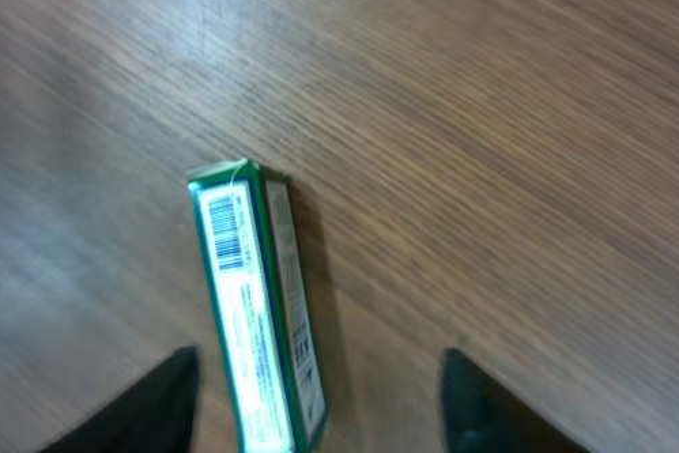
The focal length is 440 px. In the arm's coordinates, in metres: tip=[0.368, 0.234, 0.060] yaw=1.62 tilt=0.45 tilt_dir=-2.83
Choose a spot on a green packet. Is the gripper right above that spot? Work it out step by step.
Green packet: pixel (237, 189)
Where the gripper would land: (344, 301)
Offset right in the image ≈ -0.029 m
Offset up in the image ≈ 0.040 m
Image right, in the arm's axes = (cos(yaw), sin(yaw)) = (cos(1.62), sin(1.62)) = (-0.049, 0.999)
Image up, in the arm's axes = (-sin(yaw), cos(yaw)) = (-0.999, -0.049)
Move = offset right * image right + offset up * image up = -0.029 * (-0.049, 0.999) + 0.040 * (-0.999, -0.049) = (-0.039, -0.031) m
Goal = tip + move = (0.368, 0.234) + (-0.039, -0.031) = (0.329, 0.203) m
Distance to move = sqrt((-0.039)^2 + (-0.031)^2) = 0.050 m
Lined up (within 0.02 m)? 0.050 >= 0.02, so no
